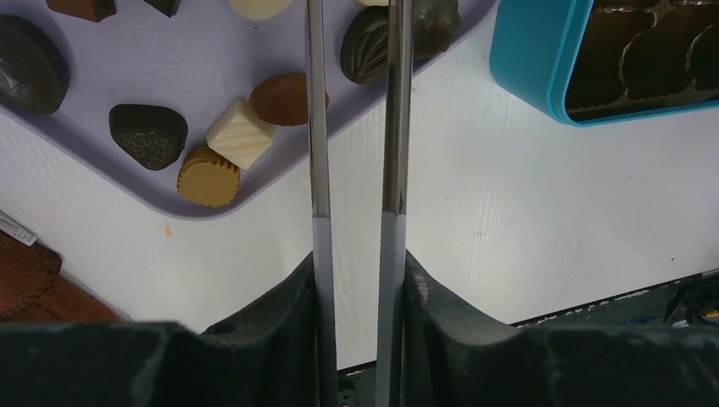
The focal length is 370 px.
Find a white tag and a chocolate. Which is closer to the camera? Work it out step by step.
White tag: at (11, 226), depth ≈ 18.9 cm
Chocolate: at (33, 67), depth ≈ 13.7 cm
Compare the depths: 13.7 < 18.9
Answer: chocolate
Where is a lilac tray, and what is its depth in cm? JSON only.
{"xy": [181, 63], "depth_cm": 16.6}
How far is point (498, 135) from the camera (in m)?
0.239
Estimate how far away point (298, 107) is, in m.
0.174
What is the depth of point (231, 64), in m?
0.171
